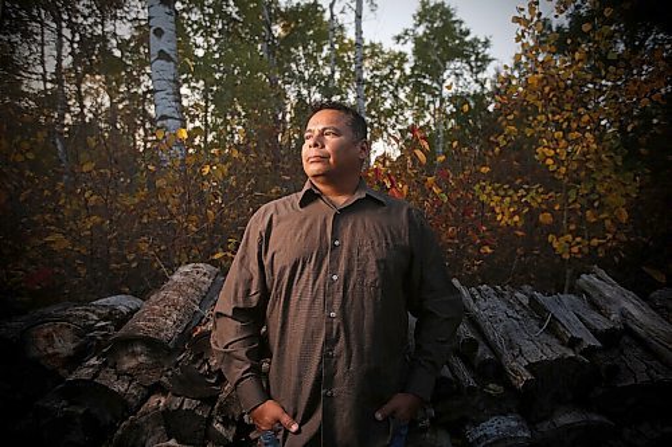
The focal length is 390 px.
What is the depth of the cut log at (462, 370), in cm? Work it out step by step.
Edge pixels: (451, 356), (476, 390)
Physical span: about 27.5 cm
Span in pixels = sqrt((476 - 451)^2 + (390 - 356)^2) = 42 px
Depth = focal length * physical span / span in pixels = 390 * 27.5 / 42 = 255.4 cm
